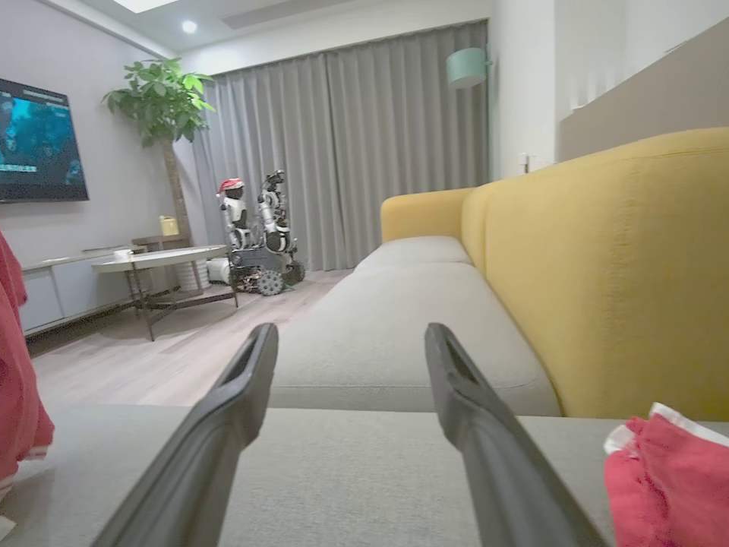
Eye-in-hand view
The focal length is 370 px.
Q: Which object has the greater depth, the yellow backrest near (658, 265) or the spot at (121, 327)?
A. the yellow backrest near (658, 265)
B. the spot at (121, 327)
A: B.
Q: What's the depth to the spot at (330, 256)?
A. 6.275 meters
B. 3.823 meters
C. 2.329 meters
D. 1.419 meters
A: B.
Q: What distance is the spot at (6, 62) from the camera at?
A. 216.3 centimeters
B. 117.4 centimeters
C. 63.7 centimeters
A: A.
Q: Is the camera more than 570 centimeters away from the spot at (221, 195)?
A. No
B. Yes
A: A.
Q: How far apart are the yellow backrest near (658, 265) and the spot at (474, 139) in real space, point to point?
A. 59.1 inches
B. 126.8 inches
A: B.
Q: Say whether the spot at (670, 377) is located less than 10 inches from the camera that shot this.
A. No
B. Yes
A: A.
